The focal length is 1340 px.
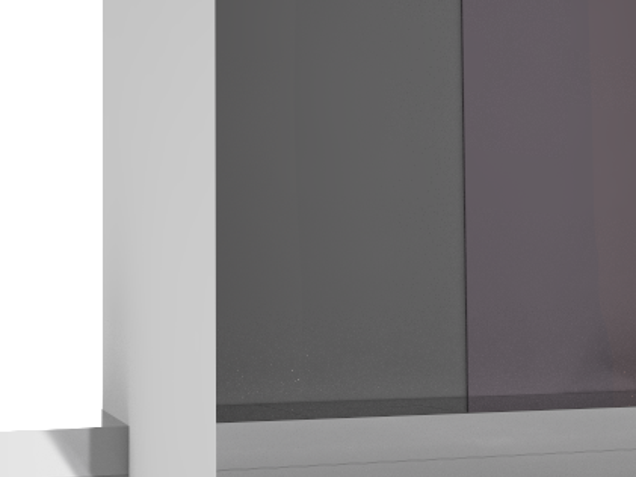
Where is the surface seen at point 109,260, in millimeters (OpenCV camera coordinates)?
(-742, 79, 4928)

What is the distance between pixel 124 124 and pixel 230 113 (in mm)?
1017

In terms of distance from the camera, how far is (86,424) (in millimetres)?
4308

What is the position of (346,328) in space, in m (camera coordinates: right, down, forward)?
(0.12, 0.36, 5.46)

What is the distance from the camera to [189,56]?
302cm

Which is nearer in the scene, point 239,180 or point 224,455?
point 224,455

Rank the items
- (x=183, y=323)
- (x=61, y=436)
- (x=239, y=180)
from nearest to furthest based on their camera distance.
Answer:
(x=183, y=323), (x=61, y=436), (x=239, y=180)

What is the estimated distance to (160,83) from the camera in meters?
3.52

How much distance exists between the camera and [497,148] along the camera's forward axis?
222 inches

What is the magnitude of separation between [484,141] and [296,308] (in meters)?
1.07

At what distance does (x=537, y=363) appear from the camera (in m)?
5.61

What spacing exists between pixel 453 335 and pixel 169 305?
8.02 ft

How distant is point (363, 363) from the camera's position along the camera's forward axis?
17.9 feet

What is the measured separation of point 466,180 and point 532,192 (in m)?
0.31

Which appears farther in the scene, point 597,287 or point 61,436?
point 597,287

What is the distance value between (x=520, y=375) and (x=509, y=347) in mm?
124

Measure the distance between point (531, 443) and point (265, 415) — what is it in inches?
35.7

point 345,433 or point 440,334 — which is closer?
point 345,433

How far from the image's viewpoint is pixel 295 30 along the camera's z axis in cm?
549

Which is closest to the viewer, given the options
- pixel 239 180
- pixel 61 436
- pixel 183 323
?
pixel 183 323

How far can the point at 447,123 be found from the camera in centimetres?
562

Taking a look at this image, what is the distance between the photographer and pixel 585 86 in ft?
18.9

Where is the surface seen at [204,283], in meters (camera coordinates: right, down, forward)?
(-0.23, 0.09, 2.79)
